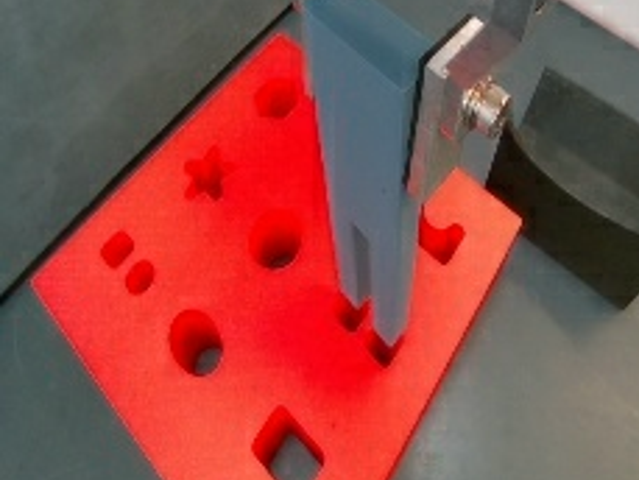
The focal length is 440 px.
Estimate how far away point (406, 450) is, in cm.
27.6
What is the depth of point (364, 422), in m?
0.237
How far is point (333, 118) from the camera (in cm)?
14.2
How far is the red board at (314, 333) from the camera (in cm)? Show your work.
Physical span: about 22.5 cm
Opposite edges: (145, 164), (411, 431)
Span in the image = sqrt((411 - 145)^2 + (431 - 164)^2) = 377 px
Depth = focal length * physical span / span in the image = 440 * 22.5 / 377 = 26.3 cm
